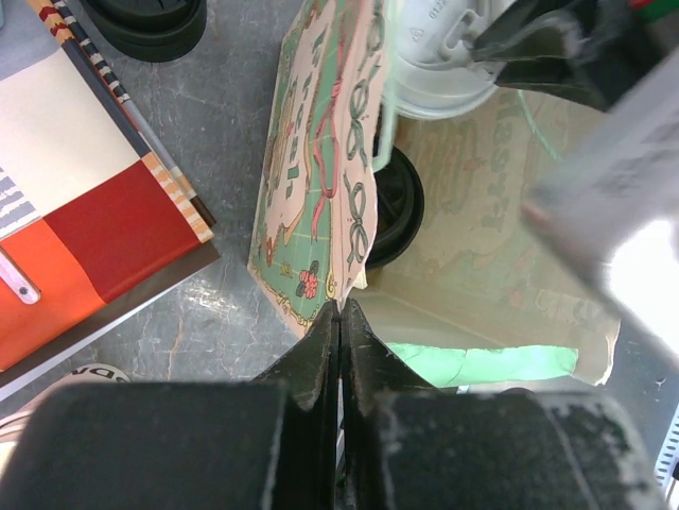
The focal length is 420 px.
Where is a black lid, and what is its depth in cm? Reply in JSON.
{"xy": [152, 31], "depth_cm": 30.0}
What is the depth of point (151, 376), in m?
0.37
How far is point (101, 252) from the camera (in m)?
0.34
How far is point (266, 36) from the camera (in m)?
0.37
